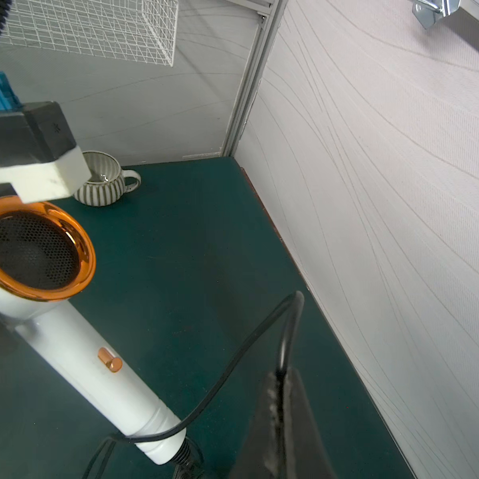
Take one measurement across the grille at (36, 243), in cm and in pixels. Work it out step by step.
Actual size ≈ 4.5 cm
Edges: (14, 279), (50, 222)
Size in the image = √((50 − 14)² + (279 − 222)²) = 67 px
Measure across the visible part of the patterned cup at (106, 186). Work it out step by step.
Actual size ≈ 10.0 cm
Edges: (103, 205), (113, 158)
Size in the image = √((113 − 103)² + (205 − 158)²) = 48 px
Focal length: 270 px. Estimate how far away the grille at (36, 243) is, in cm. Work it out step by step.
Distance = focal length × actual size ÷ size in the image = 270 × 4.5 ÷ 67 = 18.1 cm
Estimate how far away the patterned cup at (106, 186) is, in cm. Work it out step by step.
Distance = focal length × actual size ÷ size in the image = 270 × 10.0 ÷ 48 = 56.2 cm
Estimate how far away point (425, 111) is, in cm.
42.5
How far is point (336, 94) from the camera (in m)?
0.546
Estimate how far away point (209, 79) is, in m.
0.657
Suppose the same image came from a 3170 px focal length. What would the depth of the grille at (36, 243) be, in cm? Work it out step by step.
Distance = focal length × actual size ÷ size in the image = 3170 × 4.5 ÷ 67 = 212.9 cm
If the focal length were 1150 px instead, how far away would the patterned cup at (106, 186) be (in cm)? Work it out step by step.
Distance = focal length × actual size ÷ size in the image = 1150 × 10.0 ÷ 48 = 239.6 cm
